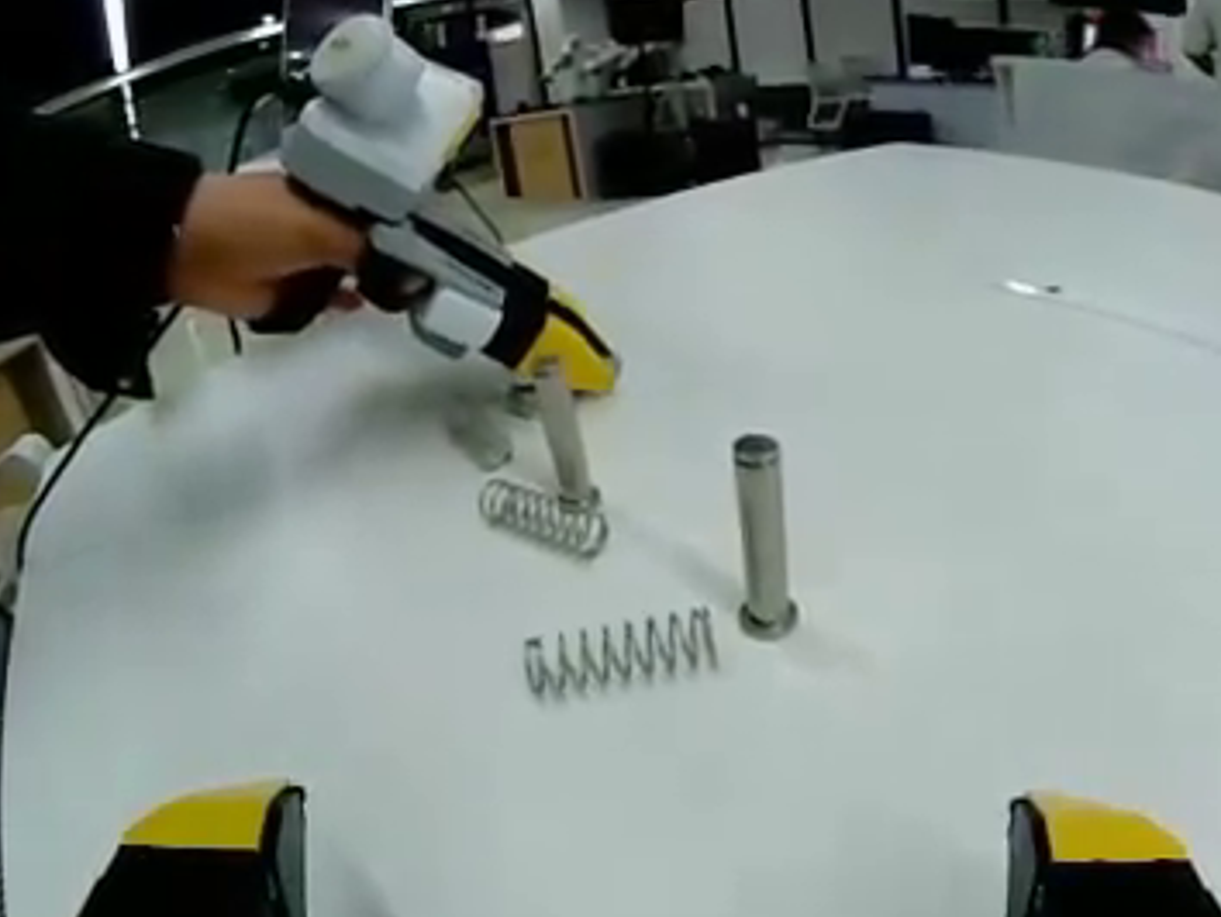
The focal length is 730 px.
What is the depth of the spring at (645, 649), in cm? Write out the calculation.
Real span ≈ 5.4 cm
Opposite edges: (525, 672), (711, 638)
Apparent span = sqrt((711 - 525)^2 + (672 - 638)^2) = 189 px
Distance = focal length * real span / apparent span = 730 * 5.4 / 189 = 20.9 cm
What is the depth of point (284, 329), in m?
0.32
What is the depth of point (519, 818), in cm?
16.0
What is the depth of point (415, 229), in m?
0.31
